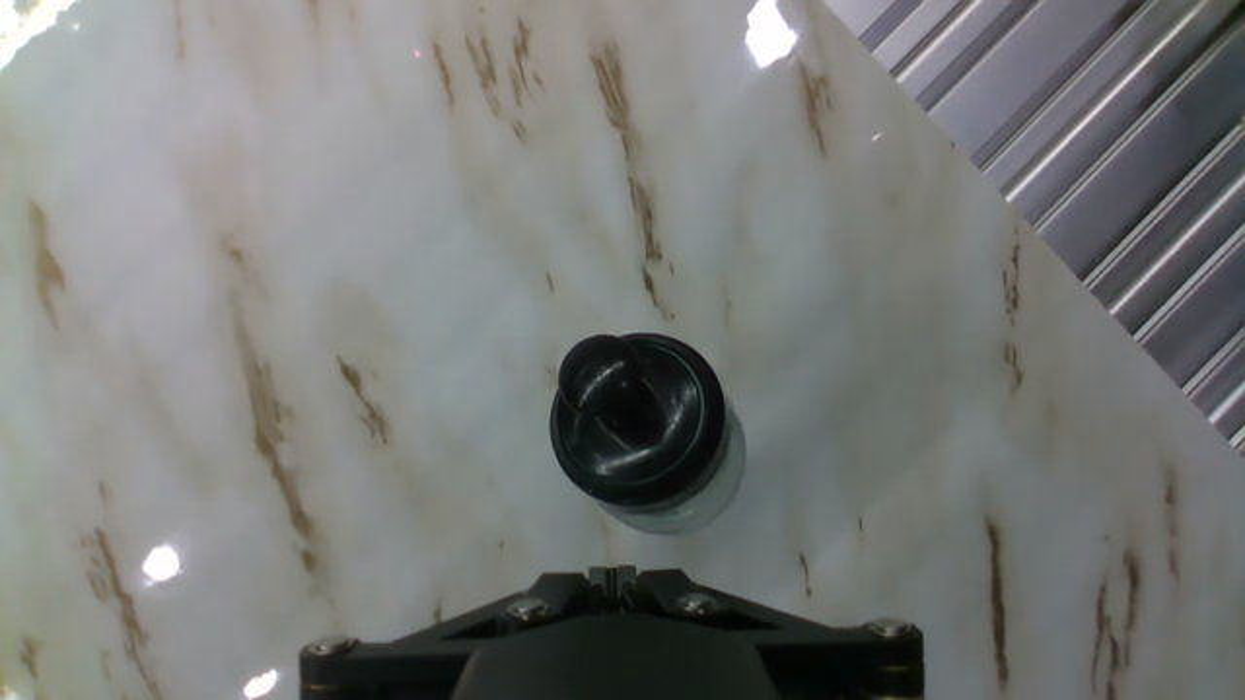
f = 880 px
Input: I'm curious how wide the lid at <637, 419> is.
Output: Approximately 2.4 inches.
